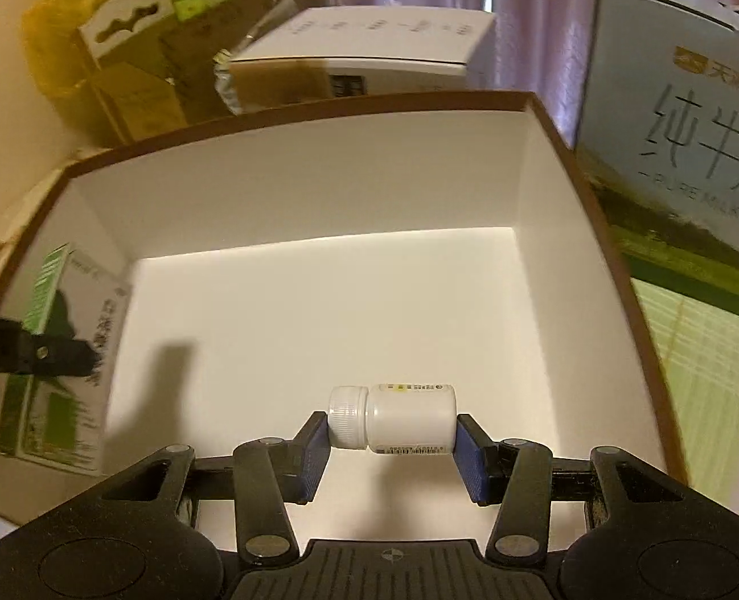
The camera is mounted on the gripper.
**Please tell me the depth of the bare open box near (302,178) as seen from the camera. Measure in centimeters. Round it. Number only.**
28

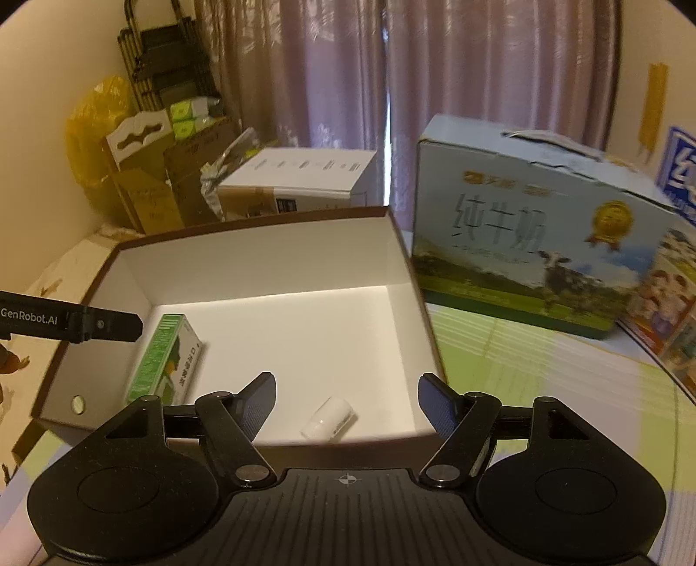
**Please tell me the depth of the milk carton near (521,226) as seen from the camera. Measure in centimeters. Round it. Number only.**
28

